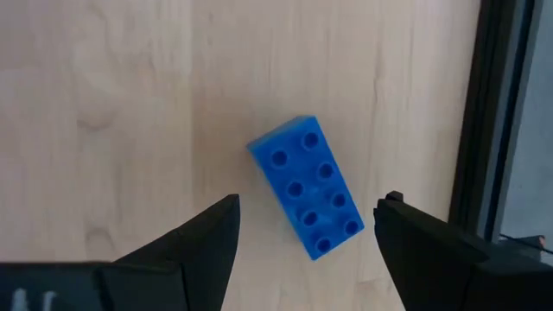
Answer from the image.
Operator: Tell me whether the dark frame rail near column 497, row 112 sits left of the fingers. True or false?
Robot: false
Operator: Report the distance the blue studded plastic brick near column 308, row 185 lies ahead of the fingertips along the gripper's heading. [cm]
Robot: 1.4 cm from the fingertips.
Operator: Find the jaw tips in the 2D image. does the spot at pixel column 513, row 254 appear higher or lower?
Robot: The spot at pixel column 513, row 254 is lower in the 2D image.
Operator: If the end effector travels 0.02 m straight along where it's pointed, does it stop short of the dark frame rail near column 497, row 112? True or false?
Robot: true
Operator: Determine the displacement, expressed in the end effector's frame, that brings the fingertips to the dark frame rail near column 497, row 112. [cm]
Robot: Move the gripper 10.8 cm right, 2.5 cm up and 5.2 cm forward.
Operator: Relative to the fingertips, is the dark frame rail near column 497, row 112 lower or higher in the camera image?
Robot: The dark frame rail near column 497, row 112 is higher in the camera image.
